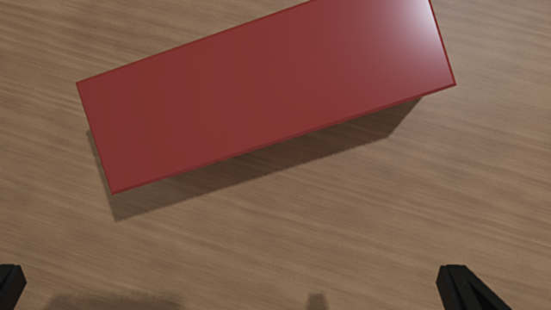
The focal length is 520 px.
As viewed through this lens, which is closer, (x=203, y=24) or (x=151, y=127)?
(x=151, y=127)

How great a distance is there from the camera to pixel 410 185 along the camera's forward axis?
26.5cm

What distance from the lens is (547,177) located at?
10.12 inches

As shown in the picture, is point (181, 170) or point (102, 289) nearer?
point (181, 170)

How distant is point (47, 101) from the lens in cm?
28.3

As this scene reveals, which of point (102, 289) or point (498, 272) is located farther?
point (102, 289)

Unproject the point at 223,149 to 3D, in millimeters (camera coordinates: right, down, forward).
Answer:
(-20, -2, 201)

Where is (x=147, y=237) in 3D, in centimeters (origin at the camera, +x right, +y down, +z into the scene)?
(-6.9, 4.5, 28.1)

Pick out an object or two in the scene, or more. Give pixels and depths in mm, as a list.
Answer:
- block [262, 85]: 198 mm

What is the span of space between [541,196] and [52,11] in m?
0.273

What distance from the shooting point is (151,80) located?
0.202m

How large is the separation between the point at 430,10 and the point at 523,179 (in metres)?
0.116

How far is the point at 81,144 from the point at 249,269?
0.374ft

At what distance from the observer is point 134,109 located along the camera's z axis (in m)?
0.204

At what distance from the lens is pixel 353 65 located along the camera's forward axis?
0.635 feet

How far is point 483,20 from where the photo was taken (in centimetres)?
25.6

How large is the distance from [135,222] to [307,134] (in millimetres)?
105

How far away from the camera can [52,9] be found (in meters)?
0.280
